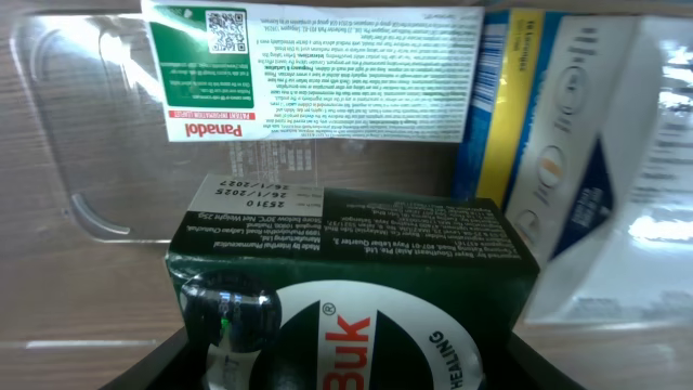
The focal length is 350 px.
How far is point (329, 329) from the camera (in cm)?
6.6
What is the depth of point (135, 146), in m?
0.17
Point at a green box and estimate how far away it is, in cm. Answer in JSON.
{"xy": [397, 271], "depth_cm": 6.2}
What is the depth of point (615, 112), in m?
0.10
